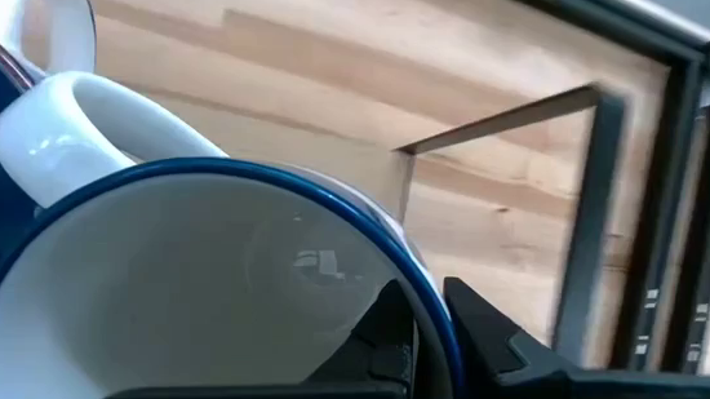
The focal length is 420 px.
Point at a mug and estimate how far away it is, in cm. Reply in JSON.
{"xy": [202, 264], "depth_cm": 10.8}
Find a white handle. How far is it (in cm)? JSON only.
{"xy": [79, 120], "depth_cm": 9.7}
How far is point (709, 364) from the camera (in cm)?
35.5
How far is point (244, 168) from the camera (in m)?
0.078
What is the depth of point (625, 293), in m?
0.333
